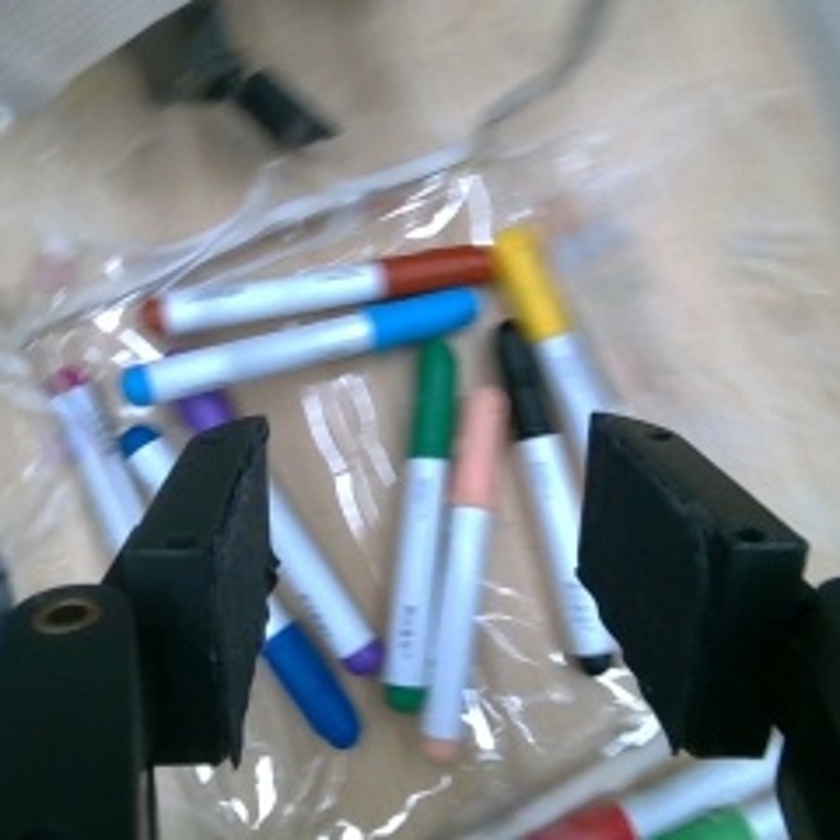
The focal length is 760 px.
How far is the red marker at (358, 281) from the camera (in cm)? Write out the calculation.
True size ≈ 13.1 cm
Edges: (145, 318), (487, 260)
Size in the image = √((487 − 145)² + (318 − 260)²) = 347 px
Distance = focal length × true size / size in the image = 760 × 13.1 / 347 = 28.7 cm
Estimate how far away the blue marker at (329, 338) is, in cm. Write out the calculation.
True size ≈ 13.3 cm
Edges: (125, 387), (476, 304)
Size in the image = √((476 − 125)² + (387 − 304)²) = 361 px
Distance = focal length × true size / size in the image = 760 × 13.3 / 361 = 28.0 cm
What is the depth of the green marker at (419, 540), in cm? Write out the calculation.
True size ≈ 13.4 cm
Edges: (401, 708), (441, 339)
Size in the image = √((441 − 401)² + (708 − 339)²) = 371 px
Distance = focal length × true size / size in the image = 760 × 13.4 / 371 = 27.5 cm
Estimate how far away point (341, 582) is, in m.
0.272
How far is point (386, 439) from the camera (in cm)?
29.1
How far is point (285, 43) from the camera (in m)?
0.320
